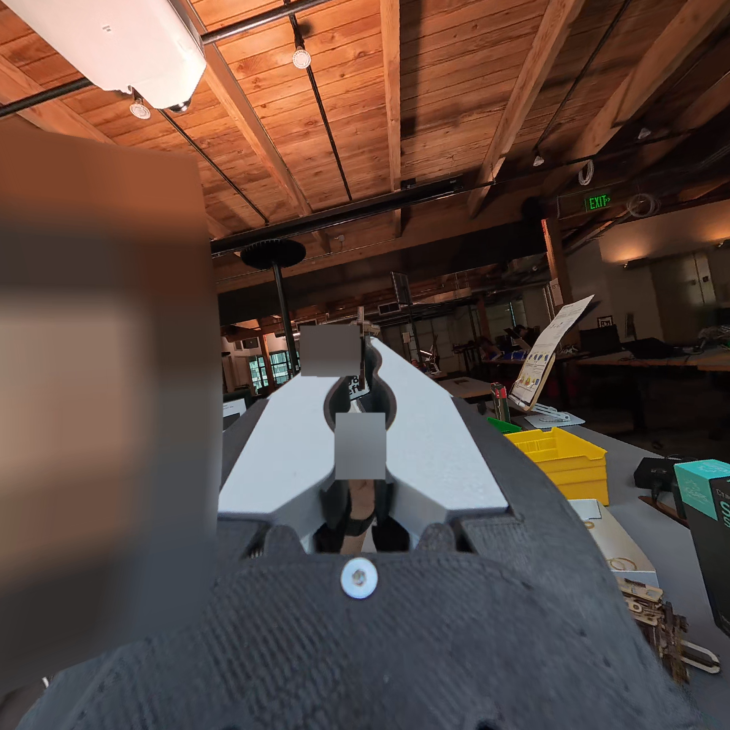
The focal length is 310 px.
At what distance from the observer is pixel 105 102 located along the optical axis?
7.735 feet

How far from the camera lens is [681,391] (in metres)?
3.37

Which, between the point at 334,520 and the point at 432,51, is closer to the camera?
the point at 334,520

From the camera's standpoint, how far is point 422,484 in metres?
0.07

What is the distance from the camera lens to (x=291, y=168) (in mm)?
3467

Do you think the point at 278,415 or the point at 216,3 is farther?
the point at 216,3

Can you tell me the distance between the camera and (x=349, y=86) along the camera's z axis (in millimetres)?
2606

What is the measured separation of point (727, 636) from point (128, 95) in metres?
3.77

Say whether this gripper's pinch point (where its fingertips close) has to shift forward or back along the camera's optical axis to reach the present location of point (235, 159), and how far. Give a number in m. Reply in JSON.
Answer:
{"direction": "forward", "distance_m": 3.024}

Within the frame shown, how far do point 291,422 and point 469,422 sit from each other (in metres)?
0.05

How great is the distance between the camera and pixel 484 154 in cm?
389.9

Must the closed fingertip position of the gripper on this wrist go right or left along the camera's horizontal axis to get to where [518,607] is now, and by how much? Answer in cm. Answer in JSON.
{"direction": "right", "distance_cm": 2.5}

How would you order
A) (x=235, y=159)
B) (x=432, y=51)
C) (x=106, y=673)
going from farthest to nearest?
(x=235, y=159) → (x=432, y=51) → (x=106, y=673)

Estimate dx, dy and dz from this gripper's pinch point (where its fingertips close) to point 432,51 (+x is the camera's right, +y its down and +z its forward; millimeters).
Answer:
(541, -2491, 2294)

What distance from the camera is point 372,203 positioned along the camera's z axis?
3.84 m

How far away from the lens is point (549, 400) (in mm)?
4723

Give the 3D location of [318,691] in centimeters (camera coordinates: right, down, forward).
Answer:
(-0.6, 4.2, 3.9)

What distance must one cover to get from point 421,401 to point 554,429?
0.80 m

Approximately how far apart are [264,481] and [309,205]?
4.83 m

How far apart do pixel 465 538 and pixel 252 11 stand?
10.160 ft

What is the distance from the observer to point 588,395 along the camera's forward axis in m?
4.20

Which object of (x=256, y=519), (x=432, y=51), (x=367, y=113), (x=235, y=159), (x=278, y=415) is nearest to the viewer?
(x=256, y=519)

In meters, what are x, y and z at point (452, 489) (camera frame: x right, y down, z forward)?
(0.019, 0.028, 0.068)

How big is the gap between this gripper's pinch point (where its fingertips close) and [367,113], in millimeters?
3645

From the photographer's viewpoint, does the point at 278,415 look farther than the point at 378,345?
No

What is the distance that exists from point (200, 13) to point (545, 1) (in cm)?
241.6

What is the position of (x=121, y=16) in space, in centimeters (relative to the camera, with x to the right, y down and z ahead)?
(-94.5, -134.8, 118.6)
